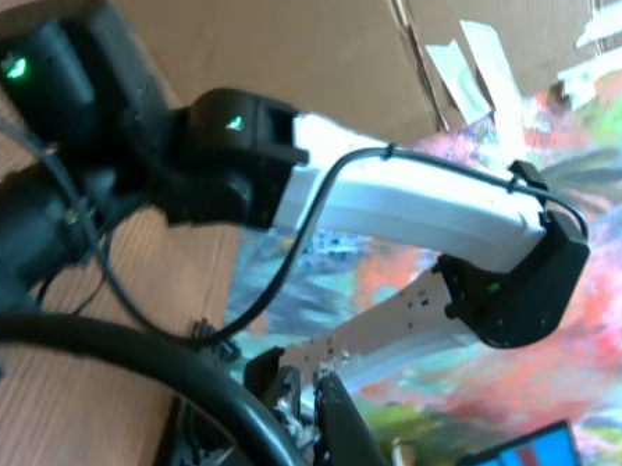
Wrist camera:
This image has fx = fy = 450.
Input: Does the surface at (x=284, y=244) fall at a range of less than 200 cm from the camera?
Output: Yes
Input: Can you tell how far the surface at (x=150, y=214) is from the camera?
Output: 63.2 cm
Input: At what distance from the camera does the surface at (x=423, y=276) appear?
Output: 40.4 cm
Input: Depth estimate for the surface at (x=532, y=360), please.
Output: 136.3 cm
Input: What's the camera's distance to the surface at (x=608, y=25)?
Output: 79.9 cm
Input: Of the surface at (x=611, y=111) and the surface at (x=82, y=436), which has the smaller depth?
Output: The surface at (x=82, y=436)
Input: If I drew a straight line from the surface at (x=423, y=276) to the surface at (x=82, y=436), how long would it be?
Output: 34.1 cm
